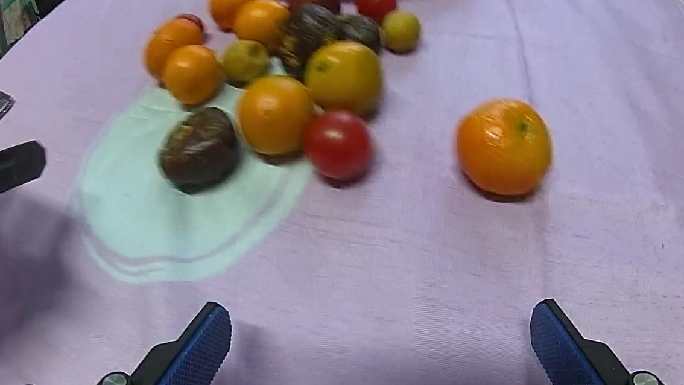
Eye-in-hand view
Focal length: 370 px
What's the small red tomato at (338, 146)'s width?
A: 2.9 cm
B: 12.4 cm
C: 25.6 cm
D: 6.0 cm
A: 2.9 cm
Tell me the distance from the viewpoint to the orange at (502, 138).
A: 14.2 cm
B: 7.3 cm
C: 53.8 cm
D: 27.6 cm
A: 14.2 cm
Estimate how far from the lens the dark brown fruit at (200, 151) is.
A: 9.1 cm
B: 15.0 cm
C: 3.4 cm
D: 5.6 cm
B: 15.0 cm
Estimate how far from the lens the small red tomato at (338, 146) is.
A: 8.4 cm
B: 14.7 cm
B: 14.7 cm
